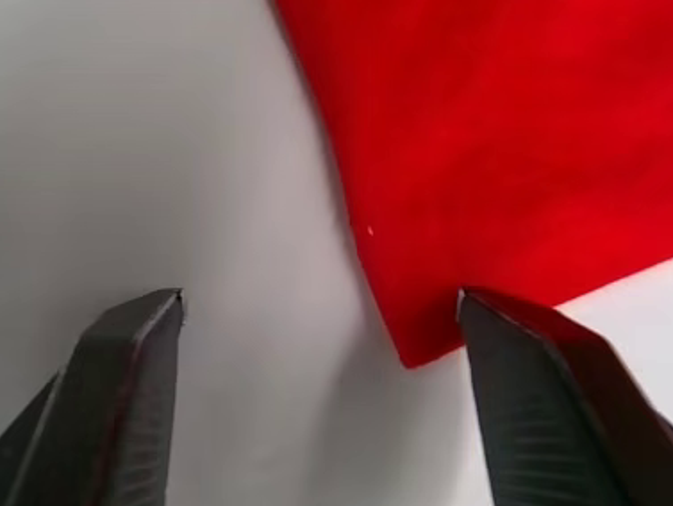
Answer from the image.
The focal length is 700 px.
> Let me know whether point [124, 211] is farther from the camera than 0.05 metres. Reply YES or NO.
YES.
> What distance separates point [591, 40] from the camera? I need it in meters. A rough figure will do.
0.11 metres.
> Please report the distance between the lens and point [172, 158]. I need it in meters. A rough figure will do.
0.10 metres.
